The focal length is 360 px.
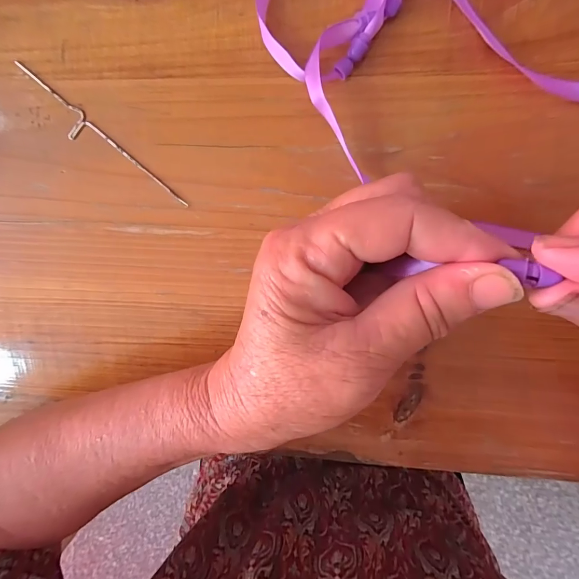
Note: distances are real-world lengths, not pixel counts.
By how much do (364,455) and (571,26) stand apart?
254 millimetres

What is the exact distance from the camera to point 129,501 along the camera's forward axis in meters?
1.13

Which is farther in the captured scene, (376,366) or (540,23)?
(540,23)

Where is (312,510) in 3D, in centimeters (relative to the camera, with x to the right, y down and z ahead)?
(1.7, 17.1, 28.8)

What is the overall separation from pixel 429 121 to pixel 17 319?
270mm

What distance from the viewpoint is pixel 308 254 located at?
11.3 centimetres

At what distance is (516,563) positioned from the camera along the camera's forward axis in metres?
1.05

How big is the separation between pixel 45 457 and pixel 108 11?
0.760ft

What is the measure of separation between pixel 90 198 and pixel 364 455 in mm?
227

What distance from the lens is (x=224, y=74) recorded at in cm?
18.5

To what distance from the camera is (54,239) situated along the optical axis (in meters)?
0.21

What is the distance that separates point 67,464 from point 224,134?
181mm

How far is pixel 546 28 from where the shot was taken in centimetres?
17.0

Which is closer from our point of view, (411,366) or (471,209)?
(471,209)

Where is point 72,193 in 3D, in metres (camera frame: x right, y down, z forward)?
(-0.127, -0.057, 0.204)

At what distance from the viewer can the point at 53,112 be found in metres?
0.20

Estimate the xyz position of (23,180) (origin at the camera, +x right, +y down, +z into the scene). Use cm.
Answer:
(-15.7, -6.5, 20.4)

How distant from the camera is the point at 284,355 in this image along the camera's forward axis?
116mm

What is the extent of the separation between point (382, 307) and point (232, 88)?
14.6 centimetres

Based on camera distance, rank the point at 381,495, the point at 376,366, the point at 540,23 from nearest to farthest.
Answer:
1. the point at 376,366
2. the point at 540,23
3. the point at 381,495

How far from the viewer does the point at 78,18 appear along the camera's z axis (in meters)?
0.19

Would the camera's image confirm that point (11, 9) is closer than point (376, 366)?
No

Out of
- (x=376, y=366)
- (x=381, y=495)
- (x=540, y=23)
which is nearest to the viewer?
(x=376, y=366)
